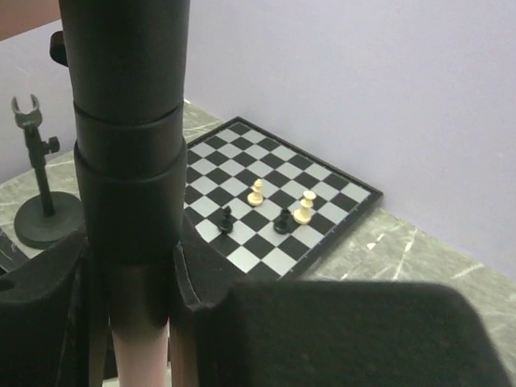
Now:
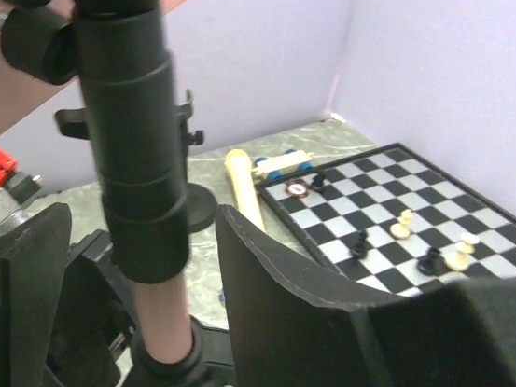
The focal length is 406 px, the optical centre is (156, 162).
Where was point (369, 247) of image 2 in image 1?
[234, 220]
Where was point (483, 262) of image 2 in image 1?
[320, 211]
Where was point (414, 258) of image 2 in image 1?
[270, 221]
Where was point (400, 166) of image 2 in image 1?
[244, 138]
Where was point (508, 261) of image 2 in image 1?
[336, 206]
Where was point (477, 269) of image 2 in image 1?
[317, 219]
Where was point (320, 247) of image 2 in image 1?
[196, 228]
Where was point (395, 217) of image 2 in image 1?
[248, 187]
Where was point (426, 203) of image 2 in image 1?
[270, 169]
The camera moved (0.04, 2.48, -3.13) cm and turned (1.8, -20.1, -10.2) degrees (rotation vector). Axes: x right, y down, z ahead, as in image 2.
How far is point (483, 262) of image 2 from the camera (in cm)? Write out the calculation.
Match in image 1: (320, 211)
Lens distortion: small
Without the rotation = (320, 211) rotated by (-1.8, 20.1, 10.2) degrees = (507, 288)
Disparity in y = 288 − 262 = 26 px
Pixels from centre = 288 − 162 = 126 px
Depth = (focal length × move down − pixels from centre × move ahead) ÷ disparity = (406 × 2.48 − 126 × (-3.13)) ÷ 26 = (1006.88 − (-394.38)) ÷ 26 = 1401.26 ÷ 26 = 53.9 cm
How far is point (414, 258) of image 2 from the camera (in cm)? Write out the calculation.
Match in image 1: (270, 221)
Lens distortion: small
Without the rotation = (270, 221) rotated by (-1.8, 20.1, 10.2) degrees = (432, 283)
Disparity in y = 283 − 258 = 25 px
Pixels from centre = 283 − 162 = 121 px
Depth = (focal length × move down − pixels from centre × move ahead) ÷ disparity = (406 × 2.48 − 121 × (-3.13)) ÷ 25 = (1006.88 − (-378.73)) ÷ 25 = 1385.61 ÷ 25 = 55.4 cm
